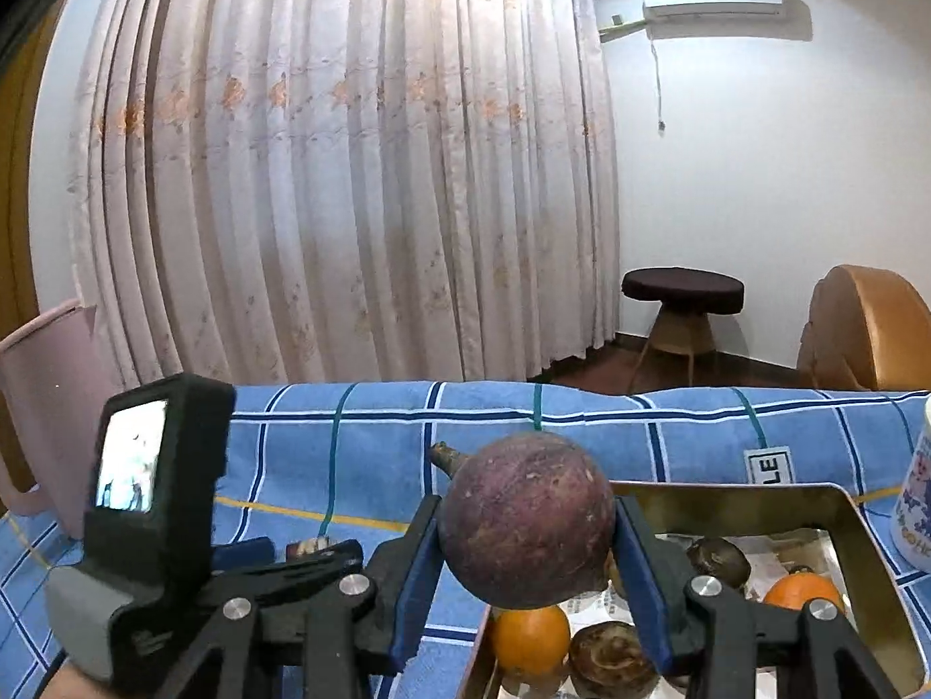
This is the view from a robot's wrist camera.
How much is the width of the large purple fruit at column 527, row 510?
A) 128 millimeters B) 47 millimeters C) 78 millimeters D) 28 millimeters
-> B
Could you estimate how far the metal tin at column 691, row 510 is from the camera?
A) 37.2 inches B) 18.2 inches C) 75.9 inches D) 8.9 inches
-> D
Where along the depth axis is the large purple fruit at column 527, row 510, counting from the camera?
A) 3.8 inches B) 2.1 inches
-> A
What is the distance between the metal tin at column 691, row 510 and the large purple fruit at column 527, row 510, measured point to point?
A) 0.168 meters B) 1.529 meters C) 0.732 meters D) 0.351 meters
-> A
